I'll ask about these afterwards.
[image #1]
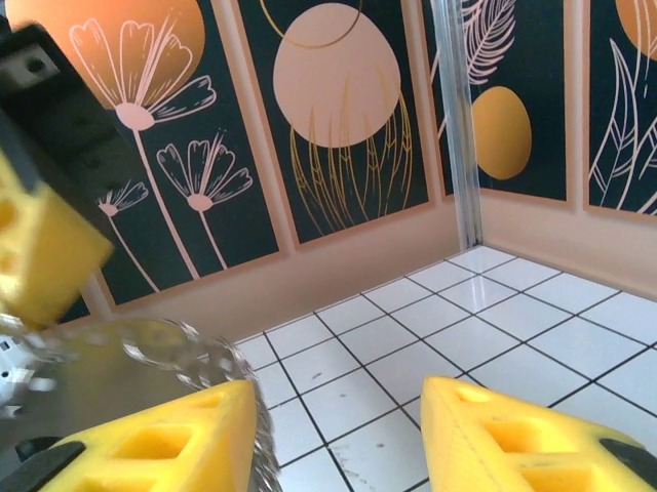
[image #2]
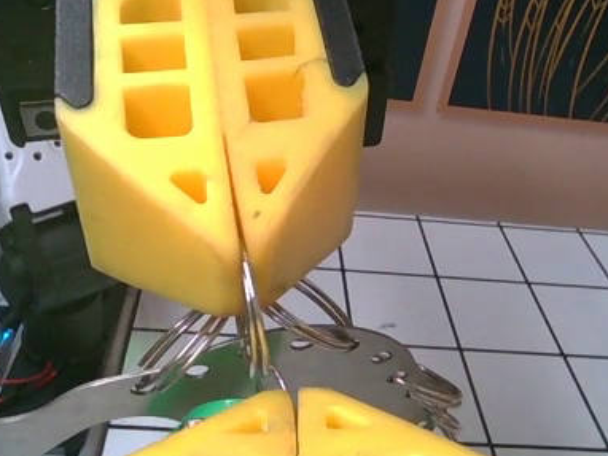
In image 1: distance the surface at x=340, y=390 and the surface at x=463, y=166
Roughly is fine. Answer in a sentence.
distance from the surface at x=340, y=390 to the surface at x=463, y=166 is roughly 58 centimetres
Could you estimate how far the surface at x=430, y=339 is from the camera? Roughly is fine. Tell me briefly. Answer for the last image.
The depth at the surface at x=430, y=339 is 60 centimetres.
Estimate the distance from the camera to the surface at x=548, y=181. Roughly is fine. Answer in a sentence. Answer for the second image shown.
The surface at x=548, y=181 lies at roughly 82 centimetres from the camera.
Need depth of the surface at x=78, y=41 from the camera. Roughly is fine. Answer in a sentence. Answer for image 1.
Seen from the camera, the surface at x=78, y=41 lies at a depth of 60 centimetres.
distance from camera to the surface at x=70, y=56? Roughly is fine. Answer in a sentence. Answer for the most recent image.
Along the camera's viewing axis, the surface at x=70, y=56 is 10 centimetres out.
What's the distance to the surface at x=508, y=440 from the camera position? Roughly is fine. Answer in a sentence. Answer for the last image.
Along the camera's viewing axis, the surface at x=508, y=440 is 52 centimetres out.
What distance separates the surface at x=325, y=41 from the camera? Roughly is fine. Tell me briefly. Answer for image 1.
The surface at x=325, y=41 sits 73 centimetres from the camera.
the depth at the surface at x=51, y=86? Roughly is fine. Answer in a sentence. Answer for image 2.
The surface at x=51, y=86 lies at roughly 15 centimetres from the camera.
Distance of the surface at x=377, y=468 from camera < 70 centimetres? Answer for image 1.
Yep.
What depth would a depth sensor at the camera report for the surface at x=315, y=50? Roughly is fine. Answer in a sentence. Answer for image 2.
The distance from the camera to the surface at x=315, y=50 is 11 centimetres.
